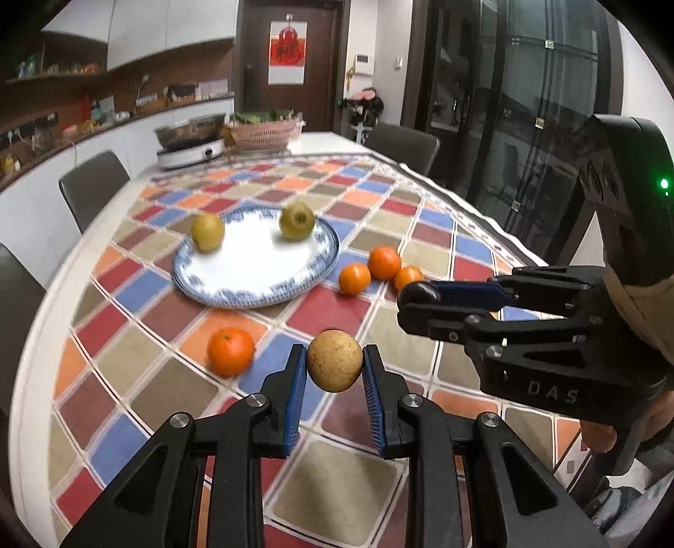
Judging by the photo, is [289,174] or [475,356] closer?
[475,356]

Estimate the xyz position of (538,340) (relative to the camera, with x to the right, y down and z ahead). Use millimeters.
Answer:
(84, 22, 81)

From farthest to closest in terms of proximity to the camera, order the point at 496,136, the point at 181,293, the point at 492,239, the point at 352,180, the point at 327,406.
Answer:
the point at 496,136 → the point at 352,180 → the point at 492,239 → the point at 181,293 → the point at 327,406

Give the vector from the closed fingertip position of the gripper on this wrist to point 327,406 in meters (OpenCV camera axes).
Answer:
(-0.005, 0.057, 0.053)

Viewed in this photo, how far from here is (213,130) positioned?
0.64 metres

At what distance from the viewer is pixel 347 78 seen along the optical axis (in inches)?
69.36

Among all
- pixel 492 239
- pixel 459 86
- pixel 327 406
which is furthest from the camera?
pixel 459 86

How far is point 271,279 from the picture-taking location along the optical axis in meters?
0.28

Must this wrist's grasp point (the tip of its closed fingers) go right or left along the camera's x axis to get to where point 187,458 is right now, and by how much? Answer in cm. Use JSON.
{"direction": "left", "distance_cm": 4.0}

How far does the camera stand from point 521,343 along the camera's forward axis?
86mm

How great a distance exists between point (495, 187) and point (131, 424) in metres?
1.67

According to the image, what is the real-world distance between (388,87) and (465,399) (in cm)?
232.0

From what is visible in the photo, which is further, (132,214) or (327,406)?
(132,214)

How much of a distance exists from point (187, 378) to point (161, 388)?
0.089ft

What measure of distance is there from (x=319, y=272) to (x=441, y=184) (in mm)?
2009

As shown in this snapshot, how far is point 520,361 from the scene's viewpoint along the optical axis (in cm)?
7.2

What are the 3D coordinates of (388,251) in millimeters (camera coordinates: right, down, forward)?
(60, -40, 286)

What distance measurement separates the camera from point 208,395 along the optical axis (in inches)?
7.05

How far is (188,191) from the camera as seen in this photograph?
496 millimetres

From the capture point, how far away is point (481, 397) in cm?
18.7

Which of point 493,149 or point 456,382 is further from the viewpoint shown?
point 493,149

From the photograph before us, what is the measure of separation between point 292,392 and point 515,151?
5.052 ft

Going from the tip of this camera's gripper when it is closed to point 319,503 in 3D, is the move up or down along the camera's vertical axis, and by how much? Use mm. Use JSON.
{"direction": "down", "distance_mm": 108}

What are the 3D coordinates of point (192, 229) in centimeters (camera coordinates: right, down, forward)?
(-18.3, -7.4, 29.3)

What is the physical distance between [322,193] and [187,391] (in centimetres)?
41.9

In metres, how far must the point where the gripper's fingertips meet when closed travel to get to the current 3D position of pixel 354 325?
0.12

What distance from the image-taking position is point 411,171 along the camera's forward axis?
66.5cm
